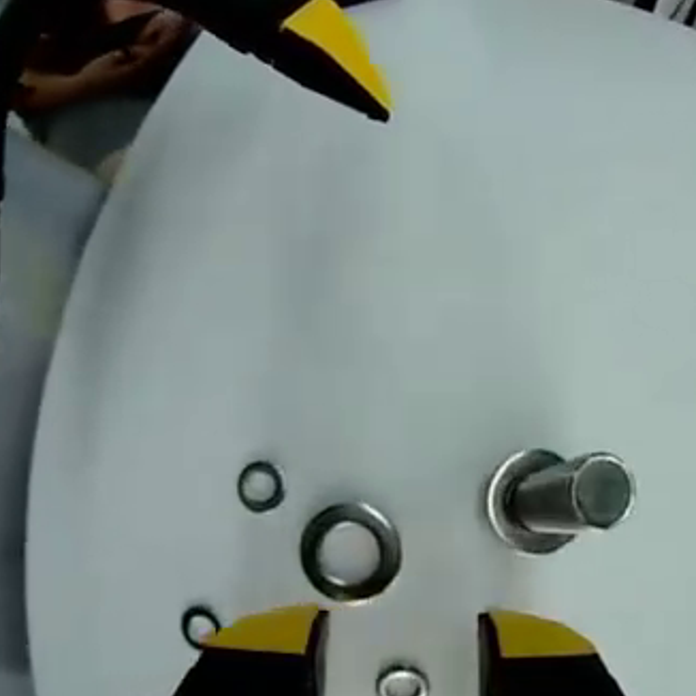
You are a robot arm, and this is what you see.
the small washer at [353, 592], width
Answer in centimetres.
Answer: 4
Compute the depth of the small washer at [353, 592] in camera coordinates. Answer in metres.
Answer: 0.15
